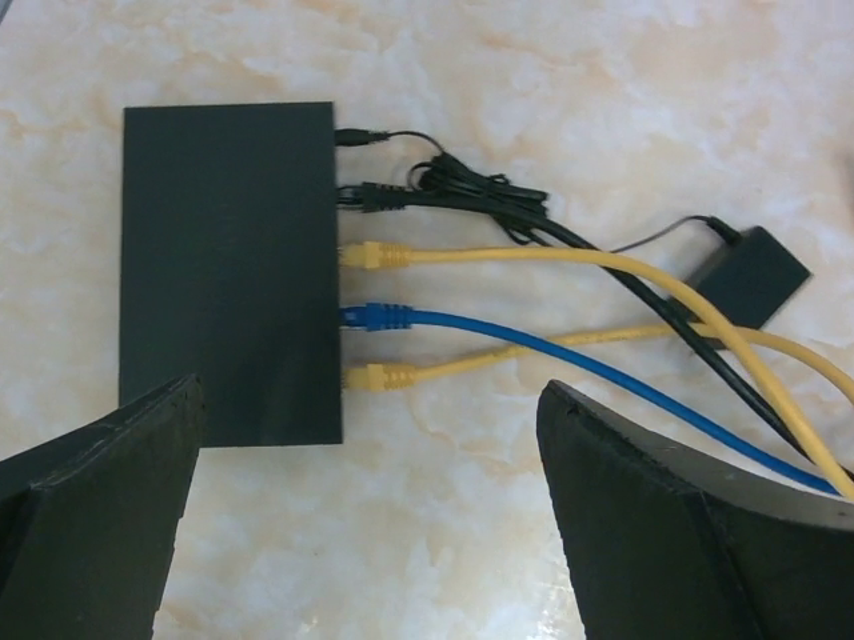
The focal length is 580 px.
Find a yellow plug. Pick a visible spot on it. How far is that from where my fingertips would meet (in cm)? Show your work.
Where the fingertips would meet: pixel (364, 395), depth ≈ 14.9 cm
Yellow plug: pixel (391, 376), depth ≈ 26.5 cm
Forward = object depth - fingertip depth = 26.5 - 14.9 = 11.6 cm
Right of the fingertips ≈ 1.2 cm
Down from the fingertips ≈ 0.7 cm
Total distance = √(forward² + right² + down²) = √(11.6² + 1.2² + 0.7²) = 11.7 cm
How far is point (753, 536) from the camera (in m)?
0.063
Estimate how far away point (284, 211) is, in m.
0.262
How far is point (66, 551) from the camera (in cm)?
8.5
